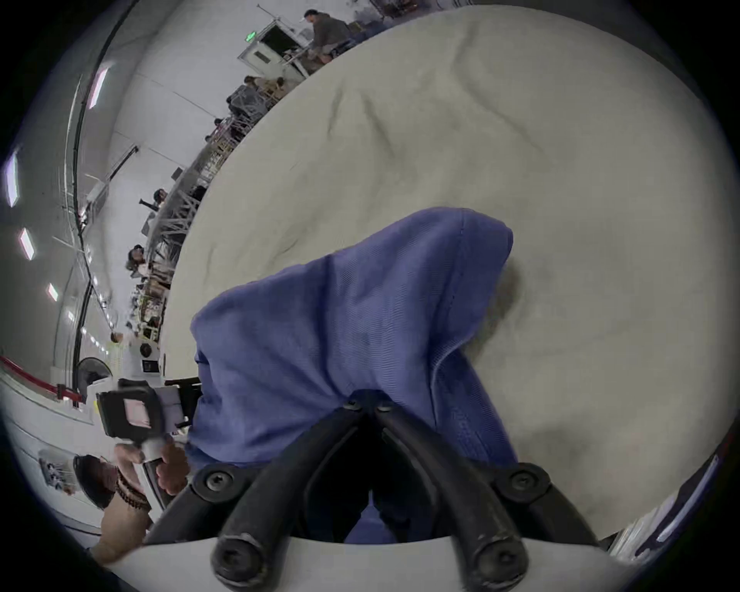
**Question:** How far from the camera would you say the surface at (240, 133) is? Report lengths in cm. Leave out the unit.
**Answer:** 357.8

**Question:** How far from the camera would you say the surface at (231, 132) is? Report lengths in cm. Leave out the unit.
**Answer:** 338.6

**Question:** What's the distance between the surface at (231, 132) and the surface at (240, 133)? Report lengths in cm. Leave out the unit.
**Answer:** 24.2

